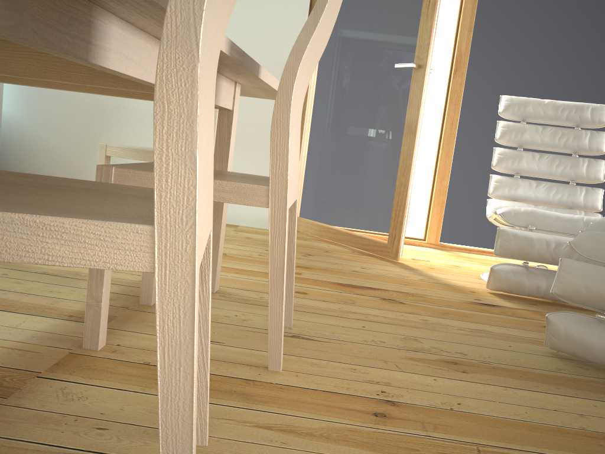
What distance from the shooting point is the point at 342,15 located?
3.06 m

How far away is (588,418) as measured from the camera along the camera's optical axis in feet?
3.97

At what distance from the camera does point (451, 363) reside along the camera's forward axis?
4.75 feet

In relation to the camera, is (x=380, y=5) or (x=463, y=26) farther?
(x=463, y=26)

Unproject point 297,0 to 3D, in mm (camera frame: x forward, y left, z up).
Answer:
(3132, 30, 1257)

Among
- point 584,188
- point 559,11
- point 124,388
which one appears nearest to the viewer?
point 124,388

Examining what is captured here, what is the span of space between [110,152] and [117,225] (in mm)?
1977

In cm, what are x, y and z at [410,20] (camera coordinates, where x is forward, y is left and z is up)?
(269, -55, 98)

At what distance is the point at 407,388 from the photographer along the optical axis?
1250 millimetres

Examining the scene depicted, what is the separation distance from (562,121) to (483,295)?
1222 mm

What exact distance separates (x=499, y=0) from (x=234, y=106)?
7.36 feet

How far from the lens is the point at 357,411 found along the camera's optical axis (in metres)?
1.11

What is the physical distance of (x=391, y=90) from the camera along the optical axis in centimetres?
278

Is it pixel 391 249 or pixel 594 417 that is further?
pixel 391 249

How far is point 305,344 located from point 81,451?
0.70 meters

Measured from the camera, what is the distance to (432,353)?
1505mm

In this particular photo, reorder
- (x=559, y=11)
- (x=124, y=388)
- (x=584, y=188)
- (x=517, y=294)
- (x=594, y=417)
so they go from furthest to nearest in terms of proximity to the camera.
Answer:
(x=559, y=11), (x=584, y=188), (x=517, y=294), (x=594, y=417), (x=124, y=388)

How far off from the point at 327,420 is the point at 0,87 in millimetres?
3026

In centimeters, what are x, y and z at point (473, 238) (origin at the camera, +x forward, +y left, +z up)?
(337, -110, -18)

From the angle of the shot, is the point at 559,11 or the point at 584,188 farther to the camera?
the point at 559,11

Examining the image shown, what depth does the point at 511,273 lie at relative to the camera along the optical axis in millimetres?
2263

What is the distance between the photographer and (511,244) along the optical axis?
7.29 feet

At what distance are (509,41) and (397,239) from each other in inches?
59.3
